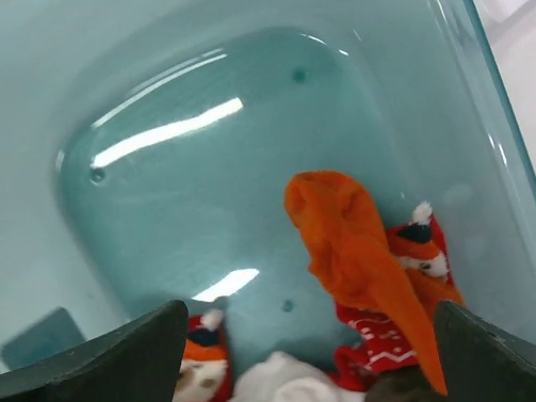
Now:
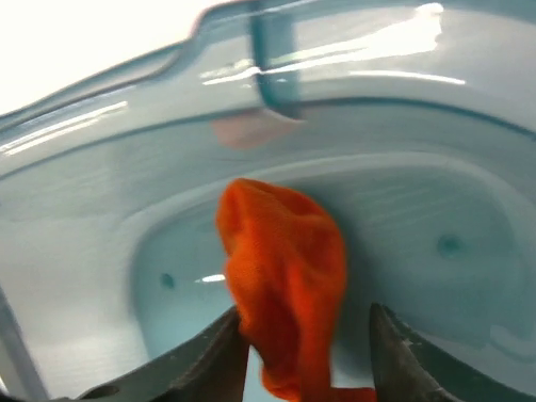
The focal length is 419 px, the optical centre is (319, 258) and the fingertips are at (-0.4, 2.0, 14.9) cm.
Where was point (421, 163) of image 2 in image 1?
[265, 26]
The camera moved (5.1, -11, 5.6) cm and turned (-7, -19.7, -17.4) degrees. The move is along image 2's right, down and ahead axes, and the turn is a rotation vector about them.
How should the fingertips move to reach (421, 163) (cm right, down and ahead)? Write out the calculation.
In image 1: (265, 26)
Lens distortion: small
Corrected for the turn = (265, 26) rotated by (7, 19.7, 17.4) degrees = (502, -42)
Shift in y = -42 - 163 = -205 px
Pixels from centre = -42 - 258 = -300 px
Depth = (focal length * move down - pixels from centre * move ahead) / shift = (419 * (-11) - (-300) * 5.6) / (-205) = (-4609 - (-1680)) / (-205) = -2929 / (-205) = 14.3 cm
Right of the camera = (x - centre x) * depth / focal length = (421 - 319) * 14.3 / 419 = 3.5 cm
Down from the camera = (y - centre y) * depth / focal length = (163 - 258) * 14.3 / 419 = -3.2 cm
From the fingertips = (right, down, depth) - fingertips = (3.5, -3.2, 14.3) - (-0.4, 2.0, 14.9) = (3.9, -5.2, -0.6) cm
Between the fingers? no
